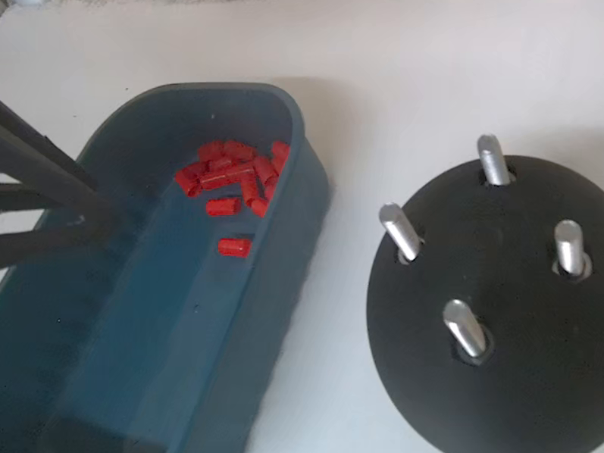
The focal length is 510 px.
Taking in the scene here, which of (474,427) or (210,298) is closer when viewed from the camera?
(474,427)

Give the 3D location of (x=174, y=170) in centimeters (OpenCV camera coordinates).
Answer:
(-8.9, -4.0, 41.9)

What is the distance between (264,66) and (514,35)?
0.705 ft

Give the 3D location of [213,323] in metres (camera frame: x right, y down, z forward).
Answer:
(-0.051, 0.057, 0.353)

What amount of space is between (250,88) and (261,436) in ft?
0.642

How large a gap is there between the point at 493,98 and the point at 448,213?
18.9cm

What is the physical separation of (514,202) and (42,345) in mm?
308

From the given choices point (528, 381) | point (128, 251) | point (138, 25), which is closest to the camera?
point (528, 381)

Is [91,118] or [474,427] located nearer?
[474,427]

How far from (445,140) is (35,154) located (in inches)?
8.76

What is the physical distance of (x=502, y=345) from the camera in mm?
158

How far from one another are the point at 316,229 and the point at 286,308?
51 mm

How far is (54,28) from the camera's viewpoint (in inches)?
25.99

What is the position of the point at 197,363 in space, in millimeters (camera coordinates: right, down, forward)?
(-59, 78, 345)

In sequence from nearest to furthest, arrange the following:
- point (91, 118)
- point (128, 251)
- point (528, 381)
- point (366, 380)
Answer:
point (528, 381)
point (366, 380)
point (128, 251)
point (91, 118)

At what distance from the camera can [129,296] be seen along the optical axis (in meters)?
0.398

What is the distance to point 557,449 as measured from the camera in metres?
0.165

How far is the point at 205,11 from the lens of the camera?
0.539 meters

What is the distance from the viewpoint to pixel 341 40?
0.428 meters

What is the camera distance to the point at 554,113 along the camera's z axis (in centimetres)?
30.0

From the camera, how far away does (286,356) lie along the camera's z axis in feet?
1.044

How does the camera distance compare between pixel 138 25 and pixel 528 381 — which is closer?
pixel 528 381

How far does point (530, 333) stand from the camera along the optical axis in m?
0.156
